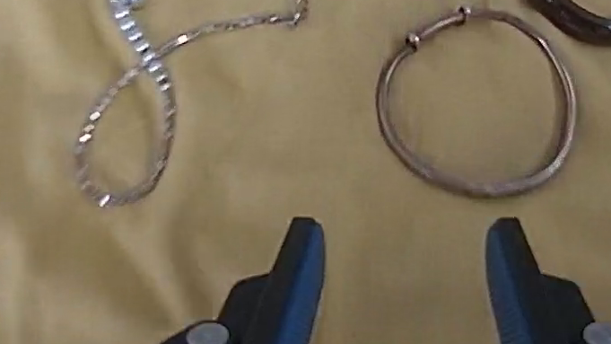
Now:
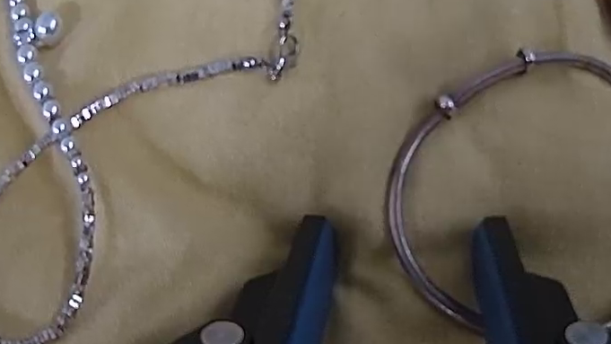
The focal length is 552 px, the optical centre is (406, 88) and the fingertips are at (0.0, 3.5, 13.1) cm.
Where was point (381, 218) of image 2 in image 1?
[371, 111]
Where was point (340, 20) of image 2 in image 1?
out of view
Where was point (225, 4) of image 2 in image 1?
out of view
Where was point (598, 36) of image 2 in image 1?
out of view
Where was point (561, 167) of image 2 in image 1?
[490, 84]
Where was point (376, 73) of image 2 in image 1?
[363, 22]
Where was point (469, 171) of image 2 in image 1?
[428, 84]
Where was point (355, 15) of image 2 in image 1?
out of view
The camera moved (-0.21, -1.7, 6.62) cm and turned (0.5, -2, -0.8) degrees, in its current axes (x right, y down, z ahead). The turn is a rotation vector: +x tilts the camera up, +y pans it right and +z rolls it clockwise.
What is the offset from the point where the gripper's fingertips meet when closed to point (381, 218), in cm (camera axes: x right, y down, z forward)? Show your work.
Match in image 1: (371, 111)
Lens distortion: small
Without the rotation = (371, 111) rotated by (-0.5, 2, 0.8) degrees = (390, 115)
Disparity in y = 115 − 218 = -103 px
Pixels from centre = 115 − 88 = 27 px
Depth = (focal length × move down − pixels from centre × move ahead) / disparity = (552 × (-1.7) − 27 × 6.62) / (-103) = (-938.4 − 178.74) / (-103) = -1117.14 / (-103) = 10.8 cm
Right of the camera = (x − centre x) × depth / focal length = (381 − 406) × 10.8 / 552 = -0.5 cm
Down from the camera = (y − centre y) × depth / focal length = (218 − 88) × 10.8 / 552 = 2.5 cm
From the fingertips = (right, down, depth) − fingertips = (-0.5, 2.5, 10.8) − (0.0, 3.5, 13.1) = (-0.5, -1.0, -2.3) cm
If I closed now, would that point be between the fingertips? maybe
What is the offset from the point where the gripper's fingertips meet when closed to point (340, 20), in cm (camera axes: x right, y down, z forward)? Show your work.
Match in image 1: out of view, so can't triangulate
Estimated depth ≈ 12.5 cm
Right of the camera = (x − centre x) × depth / focal length = (340 − 406) × 12.5 / 552 = -1.5 cm
Down from the camera = (y − centre y) × depth / focal length = (20 − 88) × 12.5 / 552 = -1.5 cm
From the fingertips = (right, down, depth) − fingertips = (-1.5, -1.5, 12.5) − (0.0, 3.5, 13.1) = (-1.5, -5.0, -0.6) cm
If I closed now, would that point be between the fingertips? no
